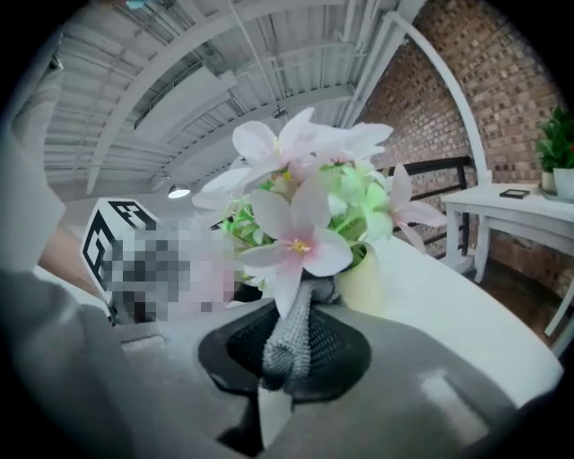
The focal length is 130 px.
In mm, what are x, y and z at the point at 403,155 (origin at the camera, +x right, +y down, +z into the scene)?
(1690, -1128, 1486)

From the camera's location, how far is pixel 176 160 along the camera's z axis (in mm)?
2584

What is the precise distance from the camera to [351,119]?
245.5 cm

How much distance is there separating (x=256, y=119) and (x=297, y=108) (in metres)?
0.811

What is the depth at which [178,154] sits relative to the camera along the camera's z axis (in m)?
2.536

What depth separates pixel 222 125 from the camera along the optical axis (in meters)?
2.265

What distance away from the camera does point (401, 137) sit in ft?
4.472

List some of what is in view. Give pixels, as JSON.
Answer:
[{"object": "grey cloth", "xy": [293, 333]}]

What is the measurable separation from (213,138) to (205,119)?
1.591ft

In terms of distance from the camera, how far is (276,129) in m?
3.162

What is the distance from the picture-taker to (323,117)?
10.014ft

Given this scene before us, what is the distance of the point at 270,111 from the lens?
2105 mm

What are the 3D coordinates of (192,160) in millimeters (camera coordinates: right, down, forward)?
(-2368, -1743, 2690)
